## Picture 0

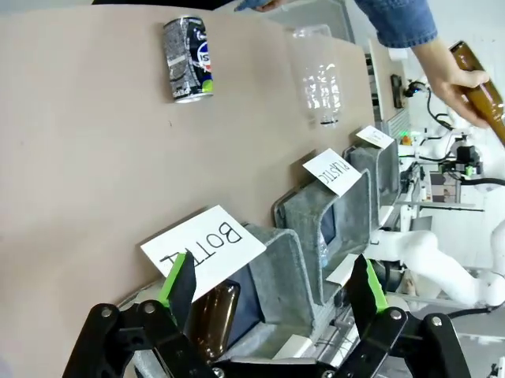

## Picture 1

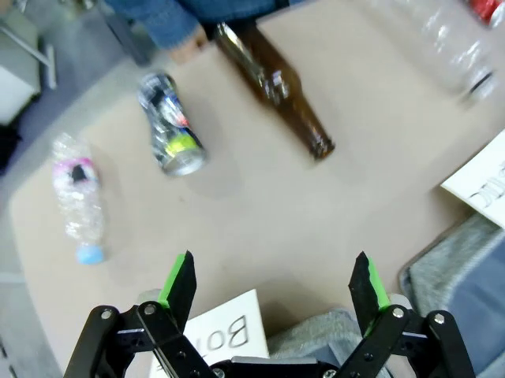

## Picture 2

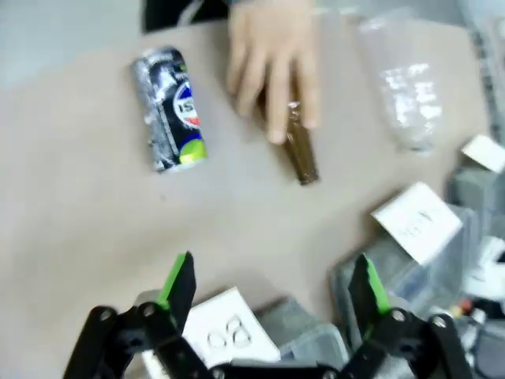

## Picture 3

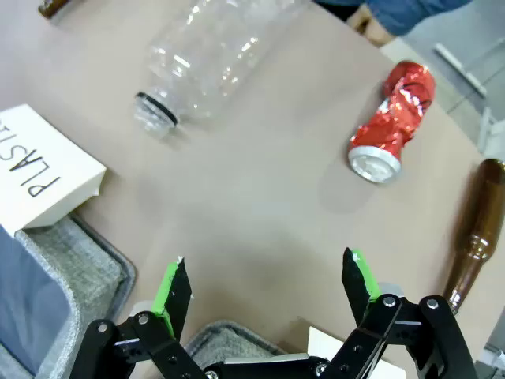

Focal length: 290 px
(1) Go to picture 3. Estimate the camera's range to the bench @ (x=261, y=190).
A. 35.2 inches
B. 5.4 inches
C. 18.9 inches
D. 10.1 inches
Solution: D
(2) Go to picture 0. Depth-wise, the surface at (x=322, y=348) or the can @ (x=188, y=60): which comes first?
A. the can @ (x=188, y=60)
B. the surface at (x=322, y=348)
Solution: A
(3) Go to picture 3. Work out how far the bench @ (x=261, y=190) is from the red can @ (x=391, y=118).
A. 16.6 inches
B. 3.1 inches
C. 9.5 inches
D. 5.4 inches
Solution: D
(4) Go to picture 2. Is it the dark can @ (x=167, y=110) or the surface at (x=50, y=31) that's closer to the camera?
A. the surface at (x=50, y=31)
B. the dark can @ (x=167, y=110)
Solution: B
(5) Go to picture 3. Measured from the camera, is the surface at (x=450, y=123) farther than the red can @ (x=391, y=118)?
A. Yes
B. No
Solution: A
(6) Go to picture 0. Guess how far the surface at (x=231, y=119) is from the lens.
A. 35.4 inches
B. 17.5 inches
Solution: B
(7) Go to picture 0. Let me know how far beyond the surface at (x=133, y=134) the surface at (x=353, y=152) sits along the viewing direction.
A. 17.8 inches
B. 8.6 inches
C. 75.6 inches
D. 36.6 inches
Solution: A
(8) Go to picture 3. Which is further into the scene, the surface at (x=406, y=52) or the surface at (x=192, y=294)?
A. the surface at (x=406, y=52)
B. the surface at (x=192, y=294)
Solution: A
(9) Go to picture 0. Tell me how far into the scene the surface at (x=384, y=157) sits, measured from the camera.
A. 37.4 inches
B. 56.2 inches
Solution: A
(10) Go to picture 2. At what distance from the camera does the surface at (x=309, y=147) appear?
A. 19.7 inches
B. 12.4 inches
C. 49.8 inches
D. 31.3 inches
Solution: B
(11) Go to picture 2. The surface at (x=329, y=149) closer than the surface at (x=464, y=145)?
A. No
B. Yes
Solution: B
